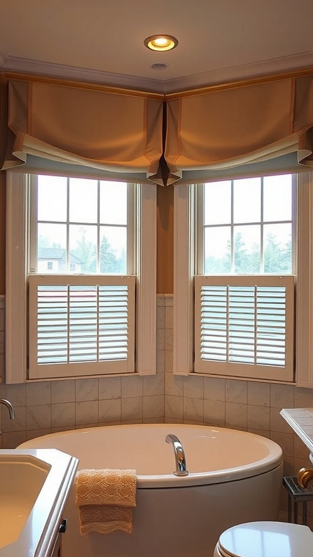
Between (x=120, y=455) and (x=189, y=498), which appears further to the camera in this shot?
(x=120, y=455)

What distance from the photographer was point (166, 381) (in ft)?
12.1

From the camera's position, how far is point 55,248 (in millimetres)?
3514

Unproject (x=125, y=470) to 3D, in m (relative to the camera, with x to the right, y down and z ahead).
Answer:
(-0.16, 0.97, 2.61)

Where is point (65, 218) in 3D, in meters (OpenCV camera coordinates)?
(-0.61, -0.40, 3.55)

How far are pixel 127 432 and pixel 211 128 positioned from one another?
2065 millimetres

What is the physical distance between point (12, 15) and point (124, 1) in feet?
1.94

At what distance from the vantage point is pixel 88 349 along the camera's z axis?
3.50 metres

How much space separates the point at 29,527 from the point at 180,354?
242 cm

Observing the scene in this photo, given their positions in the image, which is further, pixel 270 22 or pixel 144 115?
pixel 144 115

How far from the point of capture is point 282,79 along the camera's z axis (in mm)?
3195

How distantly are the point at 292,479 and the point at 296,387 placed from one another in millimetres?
579

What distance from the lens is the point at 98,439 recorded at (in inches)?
132

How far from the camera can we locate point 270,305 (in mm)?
3350

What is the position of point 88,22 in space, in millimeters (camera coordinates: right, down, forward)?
(-353, -1336, 2762)

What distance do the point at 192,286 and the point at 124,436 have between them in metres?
1.11

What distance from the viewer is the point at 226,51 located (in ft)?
10.1

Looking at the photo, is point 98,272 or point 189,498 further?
point 98,272

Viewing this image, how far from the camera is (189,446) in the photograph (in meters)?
3.38

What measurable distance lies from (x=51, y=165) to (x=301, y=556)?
259 centimetres

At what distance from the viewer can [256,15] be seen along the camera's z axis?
268 centimetres
